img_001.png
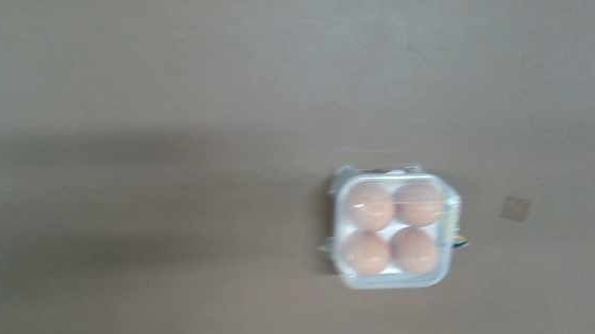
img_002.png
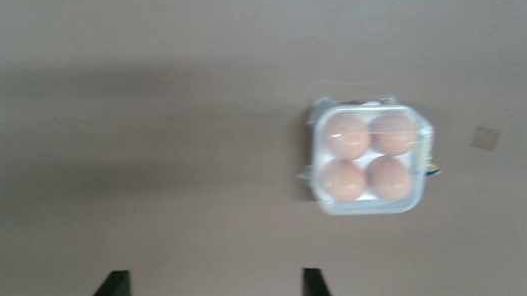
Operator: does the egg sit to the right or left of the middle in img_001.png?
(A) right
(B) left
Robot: (A) right
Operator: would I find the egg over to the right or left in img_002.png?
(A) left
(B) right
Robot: (B) right
